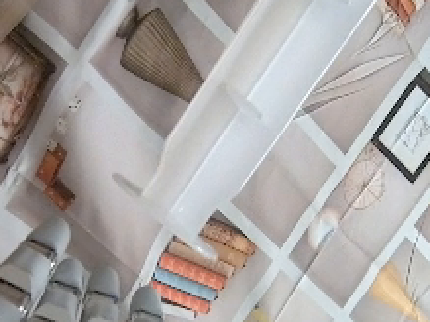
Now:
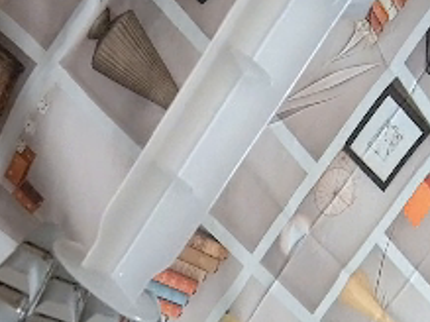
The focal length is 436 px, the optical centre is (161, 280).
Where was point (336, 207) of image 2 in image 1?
[365, 200]
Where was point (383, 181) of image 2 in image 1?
[412, 173]
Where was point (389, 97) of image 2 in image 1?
[418, 87]
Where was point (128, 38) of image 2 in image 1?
[156, 35]
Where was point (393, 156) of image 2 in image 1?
[422, 147]
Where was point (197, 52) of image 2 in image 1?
[224, 47]
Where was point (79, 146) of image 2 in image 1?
[109, 143]
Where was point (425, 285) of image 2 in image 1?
out of view
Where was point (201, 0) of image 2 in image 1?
out of view
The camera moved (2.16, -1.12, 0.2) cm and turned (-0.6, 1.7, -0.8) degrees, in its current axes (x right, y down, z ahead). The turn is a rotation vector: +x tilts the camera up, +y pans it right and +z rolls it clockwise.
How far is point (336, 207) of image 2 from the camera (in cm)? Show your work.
In image 1: (365, 200)
Lens distortion: small, but non-square pixels can throw off triangulation
Depth by eye ≈ 63.8 cm
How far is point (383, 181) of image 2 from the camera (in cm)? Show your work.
In image 1: (412, 173)
Lens distortion: small, but non-square pixels can throw off triangulation
Depth by eye ≈ 64.6 cm
